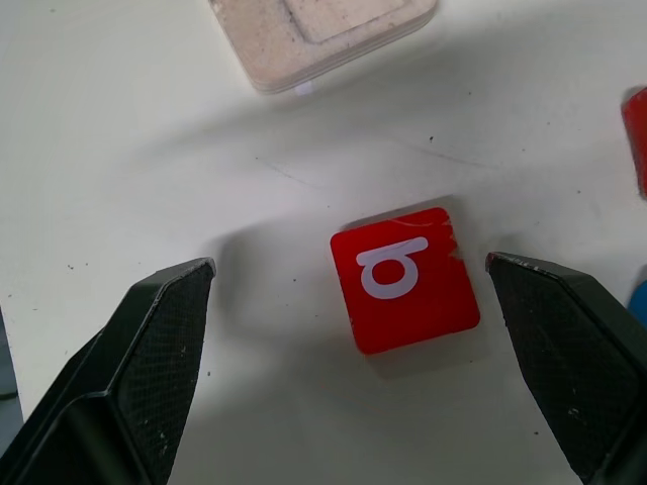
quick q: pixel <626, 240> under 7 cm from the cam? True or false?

False

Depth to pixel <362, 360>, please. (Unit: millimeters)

Approximately 108 mm

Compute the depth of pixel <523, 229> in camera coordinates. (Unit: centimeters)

Approximately 11.4 cm

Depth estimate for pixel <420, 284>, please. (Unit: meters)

Approximately 0.101 m

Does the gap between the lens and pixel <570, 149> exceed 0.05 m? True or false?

True

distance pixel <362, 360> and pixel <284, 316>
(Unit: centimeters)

Approximately 2.4 cm

